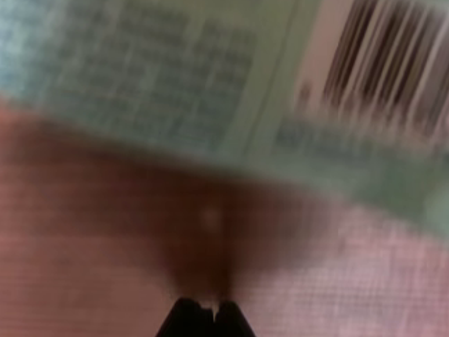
**Question:** If the image is cropped to the columns between its right edge and the green wipes packet near 338,52's center, is the barcode's center inside the crop?
Options: yes | no
**Answer:** yes

**Question:** If the barcode is the target, which direction of camera turn would worsen the aim, right or left?
Options: left | right
**Answer:** left

